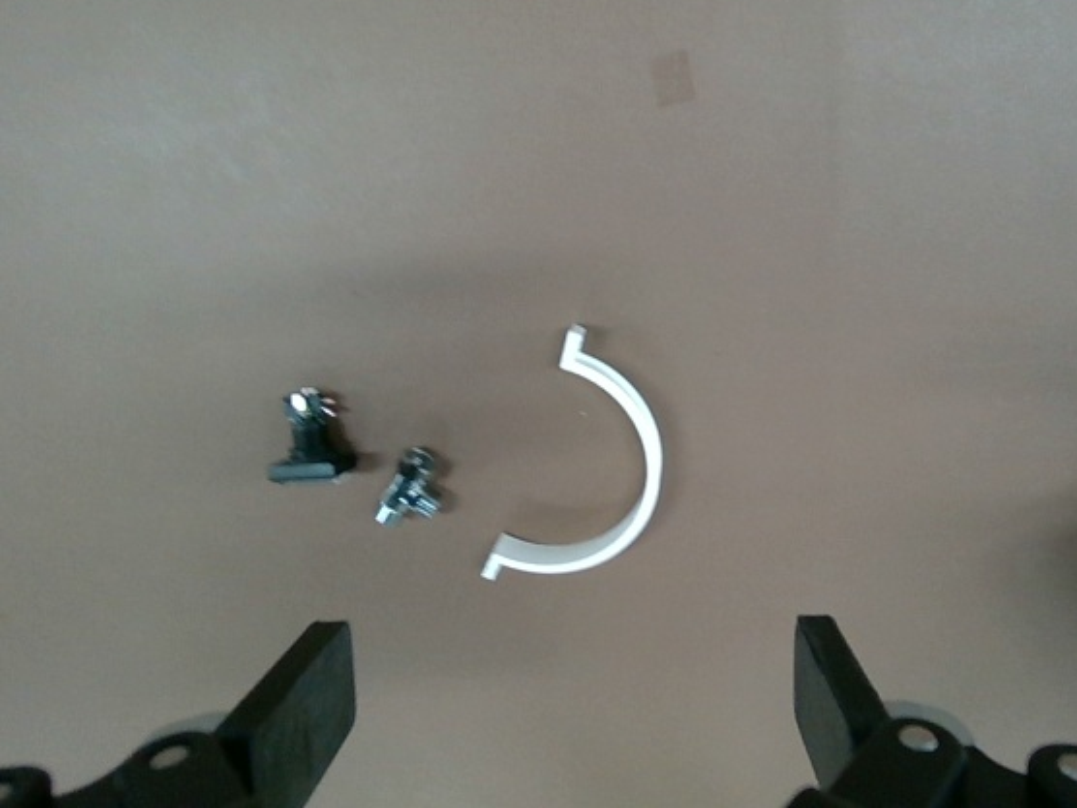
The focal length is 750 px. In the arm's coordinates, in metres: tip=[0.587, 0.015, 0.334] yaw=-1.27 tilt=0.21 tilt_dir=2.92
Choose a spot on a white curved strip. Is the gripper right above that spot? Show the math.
White curved strip: at (518, 555)
Spot straight below the gripper: (664, 307)
Error right in the picture ≈ -0.106 m
Error up in the picture ≈ -0.180 m
Picture right, in the arm's axes = (cos(yaw), sin(yaw)) = (cos(-1.27), sin(-1.27)) = (0.296, -0.955)
Picture up, in the arm's axes = (-sin(yaw), cos(yaw)) = (0.955, 0.296)
Move = error right * picture right + error up * picture up = -0.106 * (0.296, -0.955) + (-0.180) * (0.955, 0.296) = (-0.203, 0.048) m
New position = tip + move = (0.587, 0.015) + (-0.203, 0.048) = (0.384, 0.063) m
Length of the move = sqrt((-0.203)^2 + 0.048^2) = 0.209 m
Lined up (within 0.02 m)? 0.209 >= 0.02, so no
